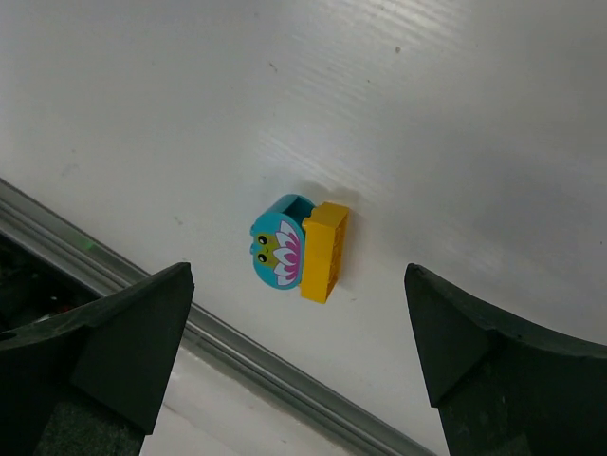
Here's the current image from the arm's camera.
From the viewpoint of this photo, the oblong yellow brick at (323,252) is 243 mm away.
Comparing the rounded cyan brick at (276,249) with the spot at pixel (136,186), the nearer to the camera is the rounded cyan brick at (276,249).
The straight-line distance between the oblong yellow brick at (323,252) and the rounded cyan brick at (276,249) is 35 mm.
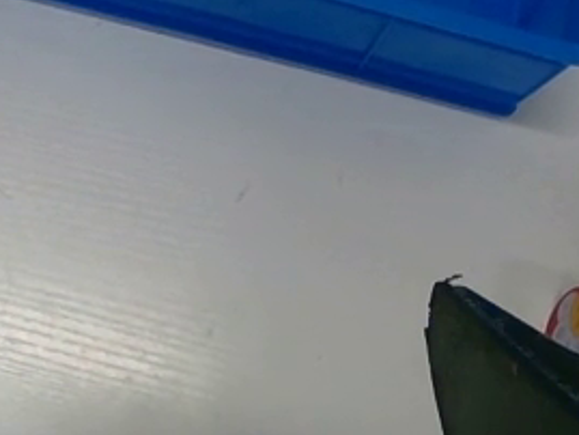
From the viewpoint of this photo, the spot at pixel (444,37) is 375 mm away.
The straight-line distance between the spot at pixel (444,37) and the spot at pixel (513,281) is 131 mm.
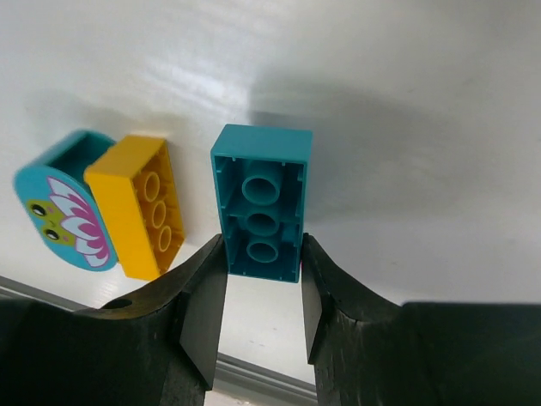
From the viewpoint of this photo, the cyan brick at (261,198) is 117 mm away.
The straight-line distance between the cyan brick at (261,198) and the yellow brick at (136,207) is 54 mm.
